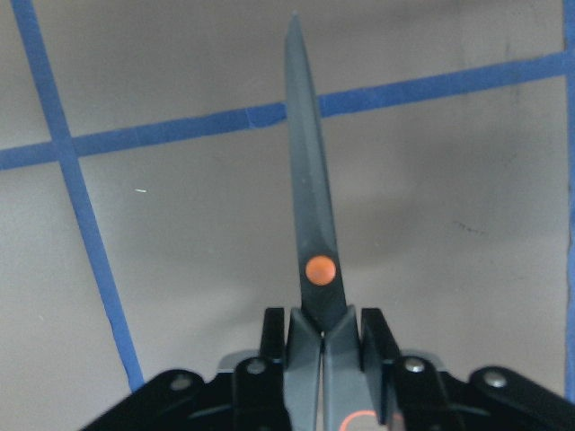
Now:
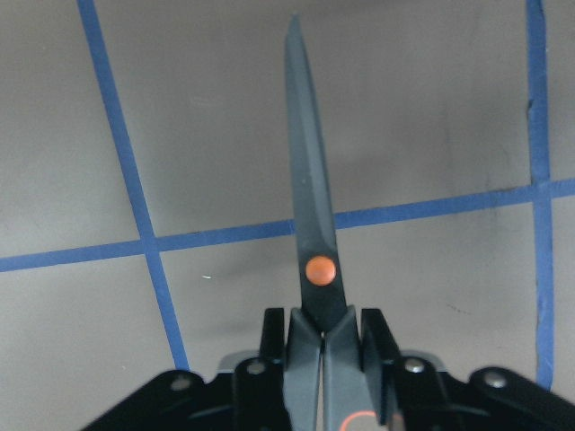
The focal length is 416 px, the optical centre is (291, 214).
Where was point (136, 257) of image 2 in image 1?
[48, 165]
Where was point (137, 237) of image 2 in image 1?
[48, 137]
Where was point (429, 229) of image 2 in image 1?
[431, 116]
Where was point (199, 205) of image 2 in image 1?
[126, 89]
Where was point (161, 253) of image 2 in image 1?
[80, 159]
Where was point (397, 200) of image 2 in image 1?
[388, 77]
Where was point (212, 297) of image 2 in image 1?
[149, 218]
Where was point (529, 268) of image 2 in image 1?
[560, 169]
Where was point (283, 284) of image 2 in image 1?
[241, 197]
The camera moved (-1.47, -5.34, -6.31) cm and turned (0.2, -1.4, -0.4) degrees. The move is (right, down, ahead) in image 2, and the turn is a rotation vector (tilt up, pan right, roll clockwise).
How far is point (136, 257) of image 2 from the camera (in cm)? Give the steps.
In image 1: (48, 165)
Lens distortion: small
With the camera's turn undone = (48, 165) rotated by (-0.2, 1.4, 0.4) degrees = (62, 166)
Shift in y = 166 - 257 = -91 px
Pixels from centre = 166 - 214 = -48 px
Depth = (focal length · move down - pixels from centre · move ahead) / shift = (416 · (-5.34) - (-48) · (-6.31)) / (-91) = (-2221.44 - 302.88) / (-91) = -2524.32 / (-91) = 27.7 cm
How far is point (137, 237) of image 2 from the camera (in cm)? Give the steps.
In image 1: (48, 137)
Lens distortion: small
With the camera's turn undone = (48, 137) rotated by (-0.2, 1.4, 0.4) degrees = (62, 138)
Shift in y = 138 - 237 = -99 px
Pixels from centre = 138 - 214 = -76 px
Depth = (focal length · move down - pixels from centre · move ahead) / shift = (416 · (-5.34) - (-76) · (-6.31)) / (-99) = (-2221.44 - 479.56) / (-99) = -2701 / (-99) = 27.3 cm
